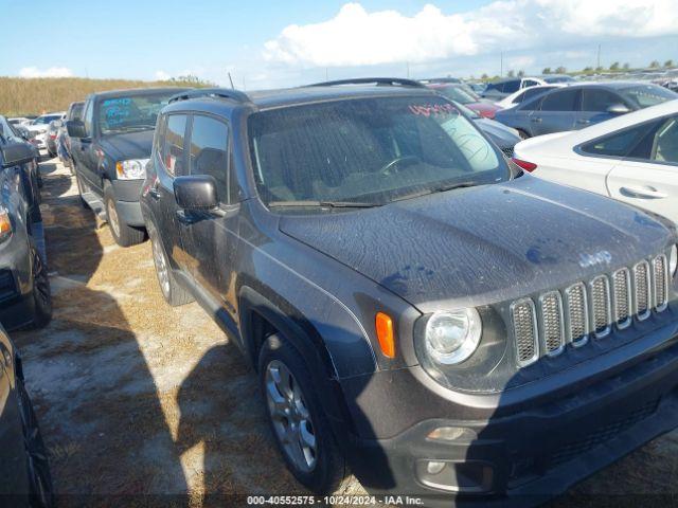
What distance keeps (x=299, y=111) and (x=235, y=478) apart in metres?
2.07

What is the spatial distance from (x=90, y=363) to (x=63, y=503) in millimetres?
1560

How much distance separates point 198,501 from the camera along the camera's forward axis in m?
2.70

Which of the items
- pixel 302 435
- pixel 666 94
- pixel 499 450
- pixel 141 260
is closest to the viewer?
pixel 499 450

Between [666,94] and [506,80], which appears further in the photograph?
[506,80]

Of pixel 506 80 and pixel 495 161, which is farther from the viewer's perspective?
pixel 506 80

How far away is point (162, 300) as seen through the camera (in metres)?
5.39

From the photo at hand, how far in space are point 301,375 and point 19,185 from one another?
535 cm

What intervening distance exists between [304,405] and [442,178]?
153cm

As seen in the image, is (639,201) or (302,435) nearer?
(302,435)

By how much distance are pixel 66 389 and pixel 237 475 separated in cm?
171

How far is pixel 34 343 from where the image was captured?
15.0ft

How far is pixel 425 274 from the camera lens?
205cm

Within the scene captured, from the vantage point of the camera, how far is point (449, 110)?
12.3 ft

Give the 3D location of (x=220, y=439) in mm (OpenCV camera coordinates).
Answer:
(-682, 1074, 3141)

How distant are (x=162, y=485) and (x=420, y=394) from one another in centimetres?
166

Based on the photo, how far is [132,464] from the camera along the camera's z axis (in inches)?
118

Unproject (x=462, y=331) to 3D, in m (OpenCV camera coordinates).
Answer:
(0.45, 0.29, 1.99)

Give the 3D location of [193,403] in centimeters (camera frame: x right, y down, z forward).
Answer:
(-95, 97, 353)

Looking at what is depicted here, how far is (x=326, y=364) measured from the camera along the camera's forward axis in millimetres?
2170

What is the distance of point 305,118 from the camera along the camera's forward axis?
319cm

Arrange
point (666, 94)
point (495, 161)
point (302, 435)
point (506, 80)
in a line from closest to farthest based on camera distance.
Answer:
point (302, 435), point (495, 161), point (666, 94), point (506, 80)

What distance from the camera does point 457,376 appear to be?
196 centimetres
